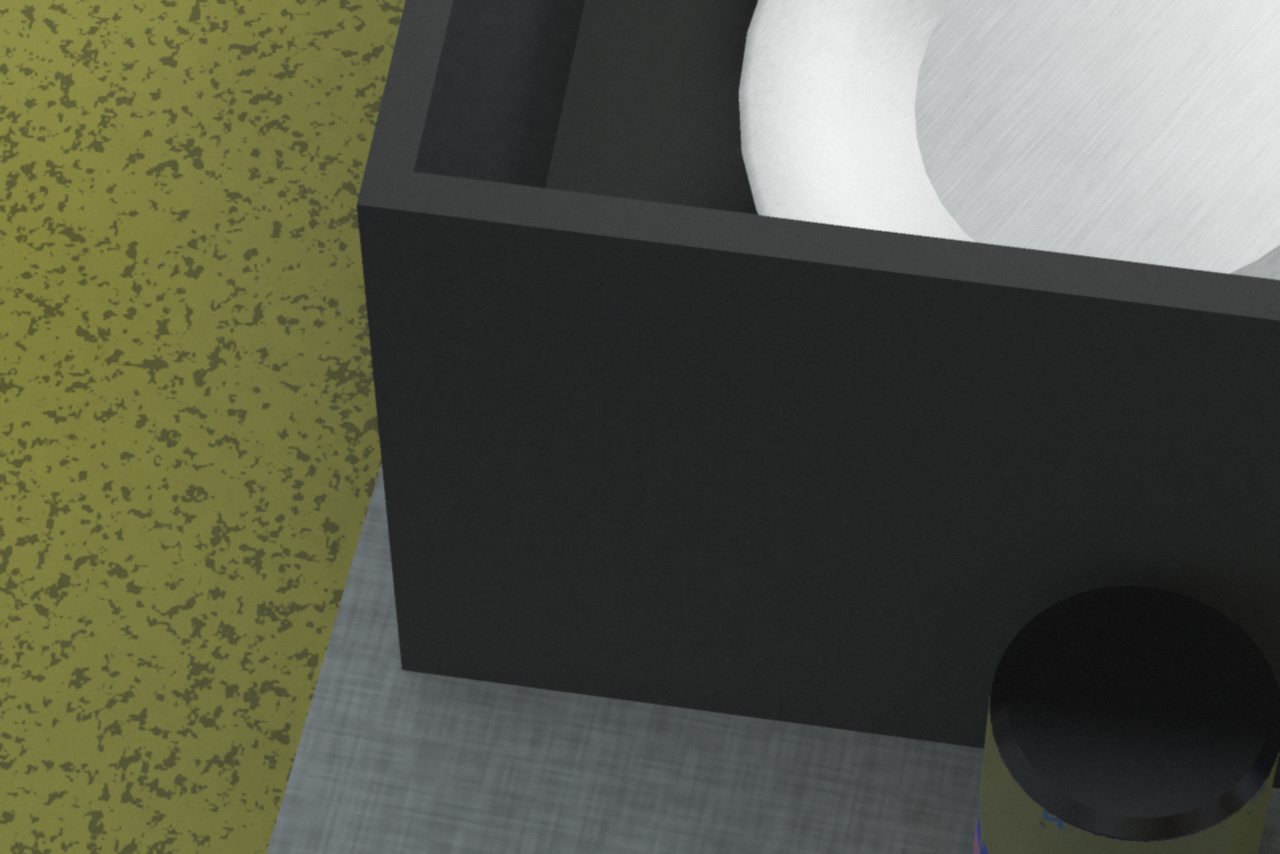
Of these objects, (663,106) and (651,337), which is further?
(663,106)

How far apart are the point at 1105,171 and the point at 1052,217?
0.020m

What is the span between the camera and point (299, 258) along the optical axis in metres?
1.399

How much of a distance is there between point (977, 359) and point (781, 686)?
6.89 inches

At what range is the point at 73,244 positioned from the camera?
1.403m

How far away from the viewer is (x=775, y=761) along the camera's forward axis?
130.3 centimetres

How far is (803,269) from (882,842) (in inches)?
8.71

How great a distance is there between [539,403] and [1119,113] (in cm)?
22.2

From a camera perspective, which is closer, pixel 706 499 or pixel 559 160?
pixel 706 499

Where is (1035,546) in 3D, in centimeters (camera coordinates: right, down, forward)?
(10.2, 3.1, 121.5)

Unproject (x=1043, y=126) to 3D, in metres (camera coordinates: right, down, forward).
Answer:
(0.114, -0.085, 1.330)

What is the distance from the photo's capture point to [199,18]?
57.08 inches

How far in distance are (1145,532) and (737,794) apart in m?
0.159

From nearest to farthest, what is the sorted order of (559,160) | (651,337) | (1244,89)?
1. (651,337)
2. (1244,89)
3. (559,160)

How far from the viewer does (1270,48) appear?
1.324 metres

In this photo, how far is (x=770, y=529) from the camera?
122.9 cm

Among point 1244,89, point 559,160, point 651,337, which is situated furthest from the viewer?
point 559,160

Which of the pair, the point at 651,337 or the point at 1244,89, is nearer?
the point at 651,337

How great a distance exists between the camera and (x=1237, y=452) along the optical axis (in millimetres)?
1165

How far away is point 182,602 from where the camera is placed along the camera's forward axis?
133.4cm

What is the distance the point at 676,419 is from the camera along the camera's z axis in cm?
119.3

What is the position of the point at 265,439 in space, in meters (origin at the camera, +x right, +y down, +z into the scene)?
(-0.108, 0.004, 1.364)

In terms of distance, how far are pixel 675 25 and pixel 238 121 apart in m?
0.137
